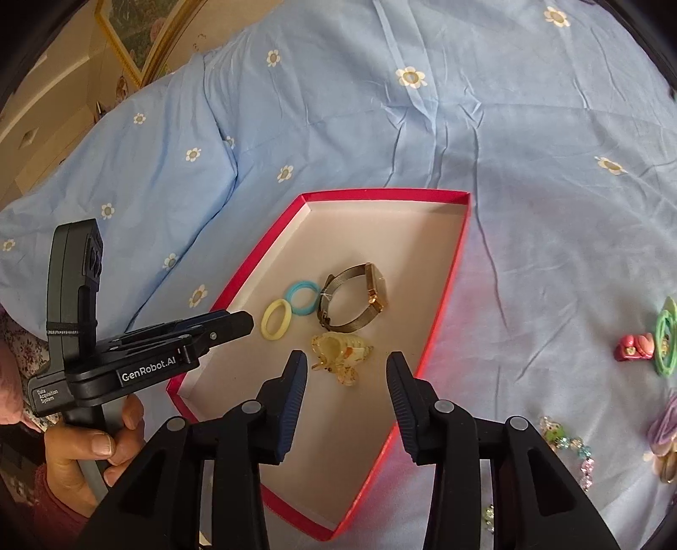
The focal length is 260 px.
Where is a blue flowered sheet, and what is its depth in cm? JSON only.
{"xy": [301, 128], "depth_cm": 47.3}
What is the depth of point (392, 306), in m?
0.202
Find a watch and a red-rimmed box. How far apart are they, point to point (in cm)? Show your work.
Watch: at (377, 296), depth ≈ 18.9 cm
Red-rimmed box: at (410, 232), depth ≈ 24.1 cm
Gap in the image plane ≈ 7.2 cm
Depth gap = 24.1 - 18.9 = 5.2 cm
Straight-line distance = √(gap in the image plane² + depth gap²) = √(7.2² + 5.2²) = 8.9 cm
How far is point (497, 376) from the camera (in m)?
0.136
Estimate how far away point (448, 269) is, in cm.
19.8
